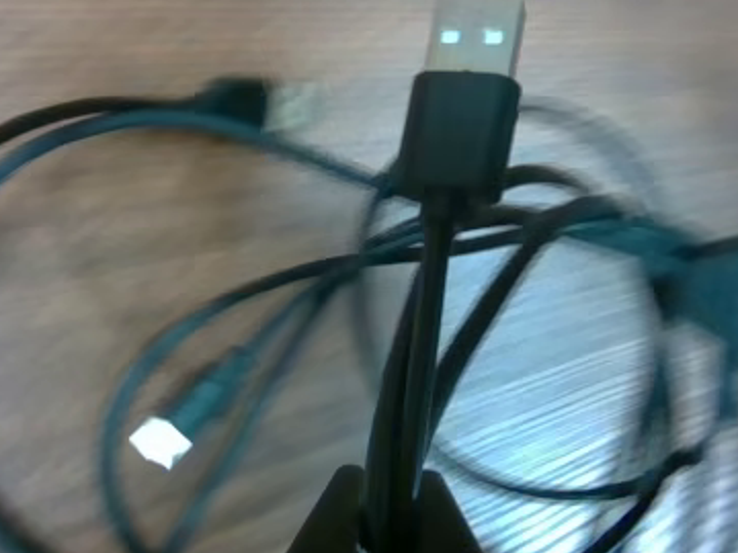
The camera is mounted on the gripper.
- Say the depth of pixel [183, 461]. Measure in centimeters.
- Roughly 17.8 centimeters
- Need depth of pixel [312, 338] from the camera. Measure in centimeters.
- Roughly 19.7 centimeters
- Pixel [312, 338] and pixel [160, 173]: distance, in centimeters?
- Roughly 6.3 centimeters
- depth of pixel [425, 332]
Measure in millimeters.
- Roughly 93 millimeters
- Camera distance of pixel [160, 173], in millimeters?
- Roughly 174 millimeters
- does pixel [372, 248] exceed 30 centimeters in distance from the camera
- No
